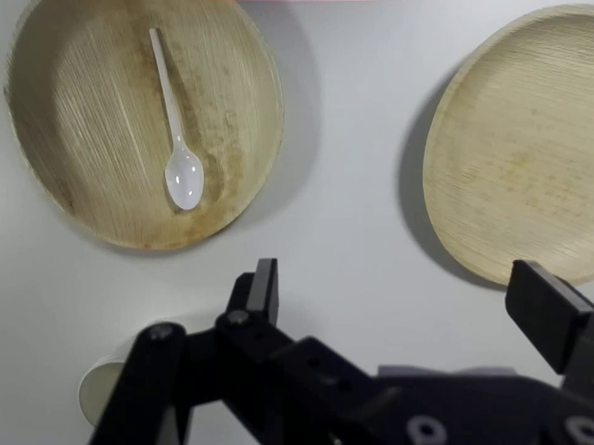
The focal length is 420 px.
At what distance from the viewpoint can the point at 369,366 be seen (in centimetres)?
45.0

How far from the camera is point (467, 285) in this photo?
424 mm

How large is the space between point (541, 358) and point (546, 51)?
30.3 centimetres

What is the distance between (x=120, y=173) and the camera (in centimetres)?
41.4

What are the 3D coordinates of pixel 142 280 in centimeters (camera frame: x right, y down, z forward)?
(-16.0, 6.0, 44.2)

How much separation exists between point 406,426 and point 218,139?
0.36m

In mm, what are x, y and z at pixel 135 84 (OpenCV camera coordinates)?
(-148, -127, 392)

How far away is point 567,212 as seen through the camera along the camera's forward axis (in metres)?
0.40

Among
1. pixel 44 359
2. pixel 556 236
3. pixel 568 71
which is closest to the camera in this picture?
pixel 568 71

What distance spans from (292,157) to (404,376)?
331 millimetres

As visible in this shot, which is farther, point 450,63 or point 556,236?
point 556,236

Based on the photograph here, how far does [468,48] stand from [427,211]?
14.9cm

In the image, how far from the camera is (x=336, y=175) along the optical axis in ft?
1.33

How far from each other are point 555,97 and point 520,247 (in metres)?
0.14

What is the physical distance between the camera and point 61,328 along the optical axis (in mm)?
460

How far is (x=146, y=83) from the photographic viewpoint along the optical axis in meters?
0.39

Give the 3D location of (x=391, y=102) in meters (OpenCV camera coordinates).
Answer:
(0.088, -0.111, 0.388)

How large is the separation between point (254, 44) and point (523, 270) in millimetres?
297

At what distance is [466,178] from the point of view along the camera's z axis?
0.39m

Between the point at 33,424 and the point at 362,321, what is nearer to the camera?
the point at 362,321

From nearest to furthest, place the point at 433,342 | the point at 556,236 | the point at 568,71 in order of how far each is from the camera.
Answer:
the point at 568,71, the point at 556,236, the point at 433,342

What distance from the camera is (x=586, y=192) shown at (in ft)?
1.28

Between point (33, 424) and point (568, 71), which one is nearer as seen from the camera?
point (568, 71)
